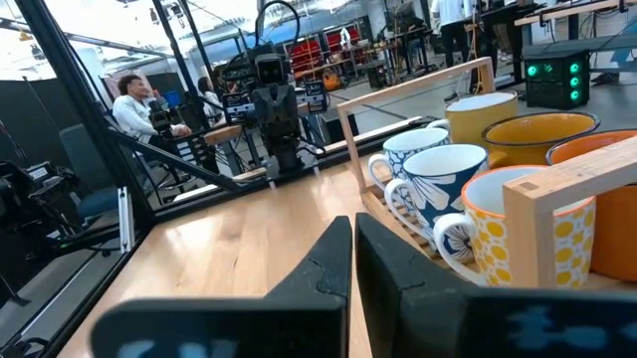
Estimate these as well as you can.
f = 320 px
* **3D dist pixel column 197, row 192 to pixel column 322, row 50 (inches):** 176
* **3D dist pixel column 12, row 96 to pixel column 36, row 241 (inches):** 140
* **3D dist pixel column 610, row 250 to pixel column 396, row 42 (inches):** 200
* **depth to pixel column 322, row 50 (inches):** 191
